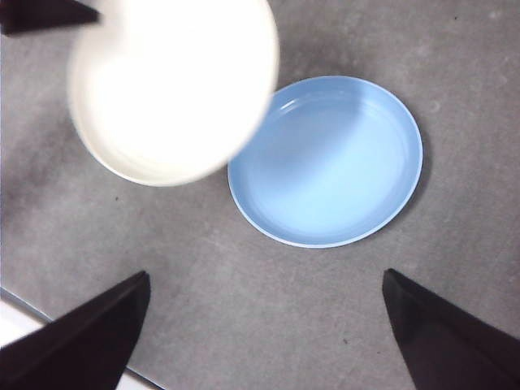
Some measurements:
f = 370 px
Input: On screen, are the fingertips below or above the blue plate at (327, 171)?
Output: below
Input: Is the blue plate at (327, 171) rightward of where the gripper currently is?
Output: yes
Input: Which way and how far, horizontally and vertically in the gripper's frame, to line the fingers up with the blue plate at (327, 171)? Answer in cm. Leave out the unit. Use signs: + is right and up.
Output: (6.6, -4.8)
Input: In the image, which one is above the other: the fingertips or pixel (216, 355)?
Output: the fingertips
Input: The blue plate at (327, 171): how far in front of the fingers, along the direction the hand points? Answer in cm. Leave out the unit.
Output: 27.2
